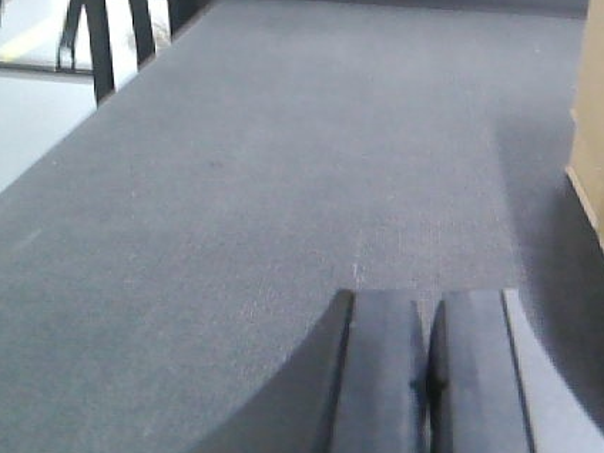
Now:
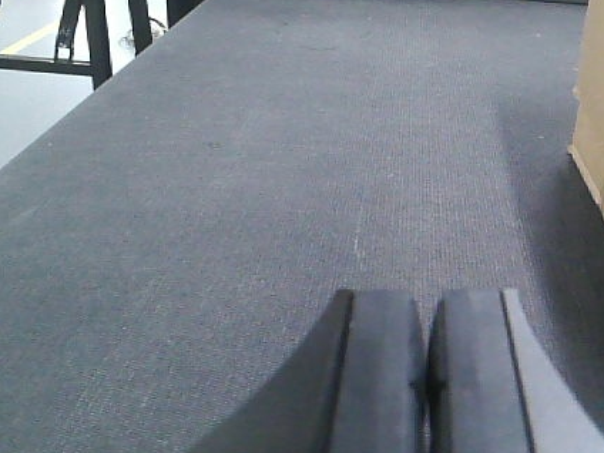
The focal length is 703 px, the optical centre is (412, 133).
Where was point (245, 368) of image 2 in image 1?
[246, 397]
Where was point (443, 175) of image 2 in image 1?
[442, 197]
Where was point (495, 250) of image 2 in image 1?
[492, 274]
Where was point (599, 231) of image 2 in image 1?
[595, 256]
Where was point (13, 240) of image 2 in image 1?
[18, 264]
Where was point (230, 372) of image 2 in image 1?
[231, 401]
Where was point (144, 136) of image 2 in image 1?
[146, 155]
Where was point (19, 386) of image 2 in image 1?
[25, 416]
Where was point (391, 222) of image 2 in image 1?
[389, 246]
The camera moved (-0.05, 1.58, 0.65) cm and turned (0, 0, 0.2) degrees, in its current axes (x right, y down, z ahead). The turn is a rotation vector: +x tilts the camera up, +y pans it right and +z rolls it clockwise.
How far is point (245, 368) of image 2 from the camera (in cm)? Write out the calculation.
Same point in image 1: (246, 397)
Lens distortion: small
Corrected for the turn = (246, 397) rotated by (0, 0, -0.2) degrees = (247, 398)
Disparity in y = 398 - 368 = 30 px
Pixels from centre = 398 - 133 = 265 px
Depth = (focal length × move down - pixels from centre × move ahead) / disparity = (703 × 1.58 - 265 × 0.65) / 30 = (1110.74 - 172.25) / 30 = 938.49 / 30 = 31.3 cm
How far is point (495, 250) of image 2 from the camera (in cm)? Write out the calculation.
Same point in image 1: (492, 274)
Lens distortion: small
Corrected for the turn = (492, 274) rotated by (0, 0, -0.2) degrees = (492, 274)
Disparity in y = 274 - 250 = 24 px
Pixels from centre = 274 - 133 = 141 px
Depth = (focal length × move down - pixels from centre × move ahead) / disparity = (703 × 1.58 - 141 × 0.65) / 24 = (1110.74 - 91.65) / 24 = 1019.09 / 24 = 42.5 cm
